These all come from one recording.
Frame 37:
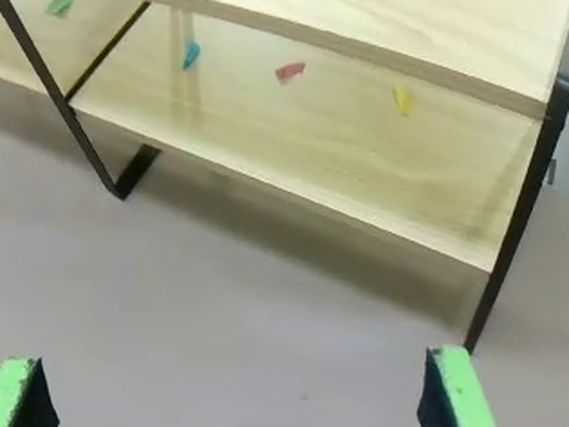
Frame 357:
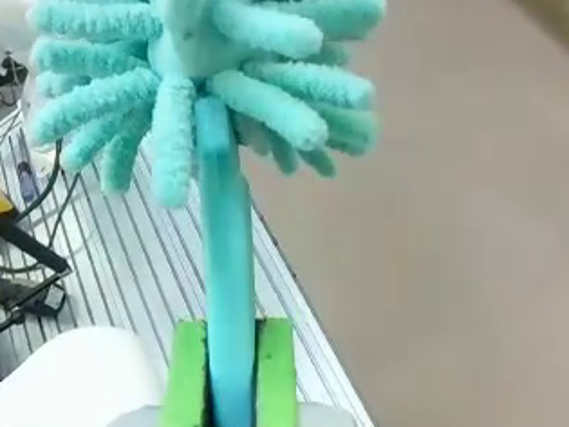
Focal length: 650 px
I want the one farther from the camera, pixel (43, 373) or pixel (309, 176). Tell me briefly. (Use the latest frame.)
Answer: Depth comparison of pixel (43, 373) and pixel (309, 176): the farther is pixel (309, 176).
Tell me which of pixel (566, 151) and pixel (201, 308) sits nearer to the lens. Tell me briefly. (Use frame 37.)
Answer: Comparing pixel (566, 151) with pixel (201, 308), the nearer to the camera is pixel (201, 308).
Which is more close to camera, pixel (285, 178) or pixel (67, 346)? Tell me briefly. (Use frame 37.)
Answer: Between pixel (285, 178) and pixel (67, 346), the lens is nearest to pixel (285, 178).
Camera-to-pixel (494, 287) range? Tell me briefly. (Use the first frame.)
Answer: Pixel (494, 287) has a depth from the camera of 0.447 metres.
